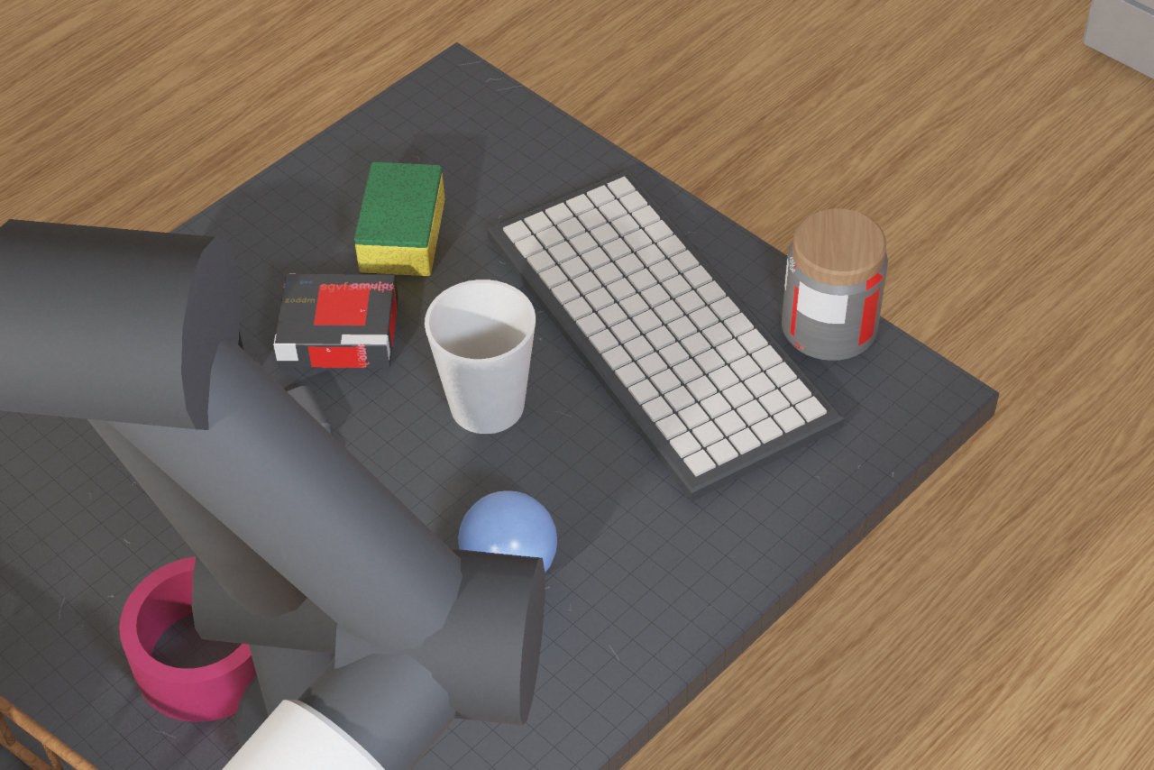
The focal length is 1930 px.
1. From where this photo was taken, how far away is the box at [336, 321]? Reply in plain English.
The box at [336, 321] sits about 1.44 m away.
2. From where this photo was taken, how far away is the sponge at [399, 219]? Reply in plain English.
The sponge at [399, 219] sits about 1.49 m away.
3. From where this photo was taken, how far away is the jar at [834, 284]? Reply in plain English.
The jar at [834, 284] sits about 1.38 m away.
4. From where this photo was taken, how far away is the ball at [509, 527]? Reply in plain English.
The ball at [509, 527] sits about 1.27 m away.
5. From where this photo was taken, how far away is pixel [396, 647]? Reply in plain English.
Pixel [396, 647] sits about 0.87 m away.
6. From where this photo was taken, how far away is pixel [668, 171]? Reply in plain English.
Pixel [668, 171] sits about 2.54 m away.
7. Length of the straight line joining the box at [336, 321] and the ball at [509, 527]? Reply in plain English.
Somewhere around 0.26 m.
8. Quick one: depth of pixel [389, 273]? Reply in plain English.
1.50 m from the camera.
